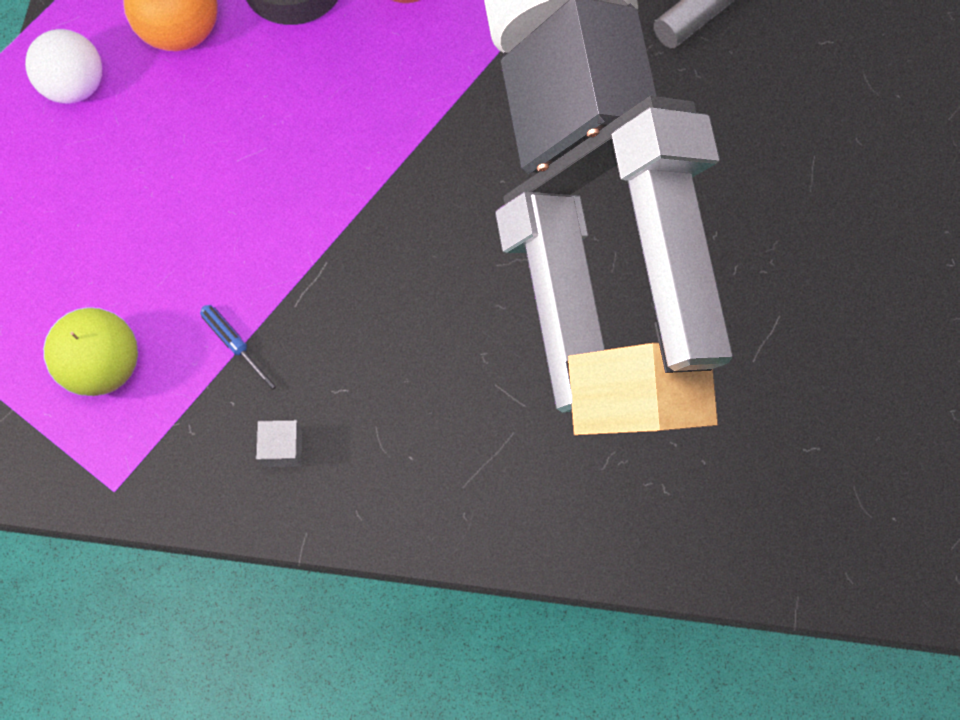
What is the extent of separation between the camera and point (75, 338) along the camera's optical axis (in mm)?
763

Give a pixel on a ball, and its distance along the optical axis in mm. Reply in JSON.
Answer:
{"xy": [64, 66], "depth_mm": 846}

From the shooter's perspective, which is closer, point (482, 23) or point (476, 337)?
point (476, 337)

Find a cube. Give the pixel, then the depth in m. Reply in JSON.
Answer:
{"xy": [279, 444], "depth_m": 0.775}

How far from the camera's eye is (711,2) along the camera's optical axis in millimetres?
894

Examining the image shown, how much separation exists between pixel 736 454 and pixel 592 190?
236 mm

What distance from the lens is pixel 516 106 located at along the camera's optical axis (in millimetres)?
468

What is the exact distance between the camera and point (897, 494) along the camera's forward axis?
2.590 feet

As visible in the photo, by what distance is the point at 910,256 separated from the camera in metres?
0.848

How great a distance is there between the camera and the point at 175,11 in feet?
2.800

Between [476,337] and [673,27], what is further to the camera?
[673,27]

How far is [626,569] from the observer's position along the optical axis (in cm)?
77.3

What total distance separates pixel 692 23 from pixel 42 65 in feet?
1.688

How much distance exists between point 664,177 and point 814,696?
133.5 cm

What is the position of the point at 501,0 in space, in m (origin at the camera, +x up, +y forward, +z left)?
(0.147, 0.449, -0.009)

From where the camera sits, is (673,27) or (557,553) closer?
(557,553)

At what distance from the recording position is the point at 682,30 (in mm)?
889

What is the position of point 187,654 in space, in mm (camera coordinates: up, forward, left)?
(-425, 1583, 422)

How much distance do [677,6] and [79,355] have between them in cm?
54.0
